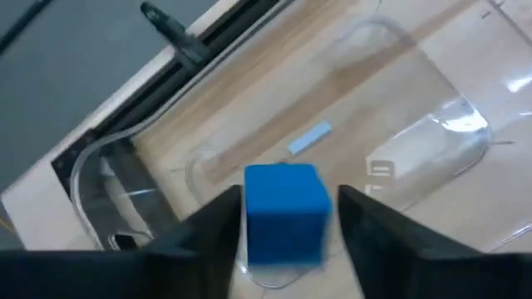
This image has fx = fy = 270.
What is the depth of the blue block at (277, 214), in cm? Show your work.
Real span ≈ 2.8 cm
Edges: (246, 215), (329, 213)
Span in the image = √((329 - 246)² + (215 - 213)²) = 83 px
Distance = focal length · real span / span in the image = 270 · 2.8 / 83 = 9.1 cm
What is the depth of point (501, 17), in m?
0.194
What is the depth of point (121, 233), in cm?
25.8
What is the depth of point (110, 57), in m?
1.297
